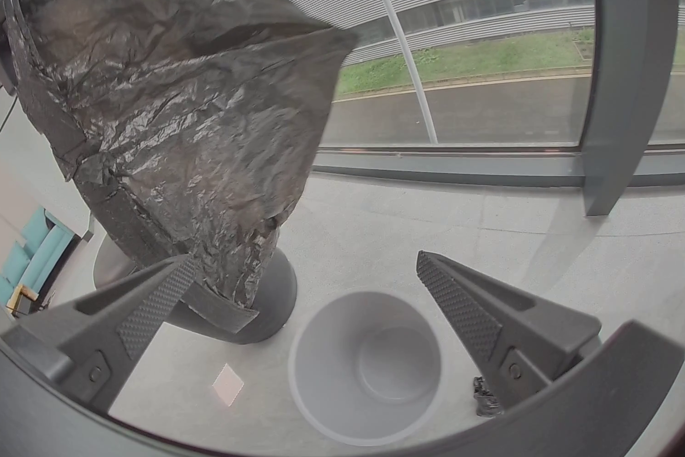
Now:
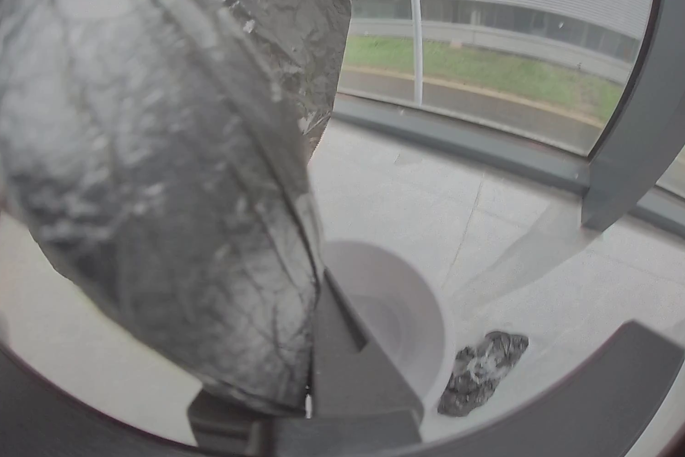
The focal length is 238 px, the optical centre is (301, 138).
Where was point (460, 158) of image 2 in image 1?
[459, 184]
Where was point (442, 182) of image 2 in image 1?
[447, 211]
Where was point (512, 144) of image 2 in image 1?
[503, 159]
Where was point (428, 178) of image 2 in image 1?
[434, 211]
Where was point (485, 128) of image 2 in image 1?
[476, 151]
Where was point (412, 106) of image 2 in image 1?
[407, 147]
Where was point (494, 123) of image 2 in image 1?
[483, 145]
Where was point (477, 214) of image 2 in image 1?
[484, 233]
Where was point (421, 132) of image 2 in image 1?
[419, 171]
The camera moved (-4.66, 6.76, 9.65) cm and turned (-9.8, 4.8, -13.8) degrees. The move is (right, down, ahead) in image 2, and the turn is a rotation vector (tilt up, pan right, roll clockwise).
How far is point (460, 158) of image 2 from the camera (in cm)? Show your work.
Same point in image 1: (459, 184)
Lens distortion: too large to triangulate
Depth by eye ≈ 53.2 cm
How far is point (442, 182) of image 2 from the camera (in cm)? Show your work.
Same point in image 1: (447, 211)
Lens distortion: too large to triangulate
Depth by eye ≈ 50.8 cm
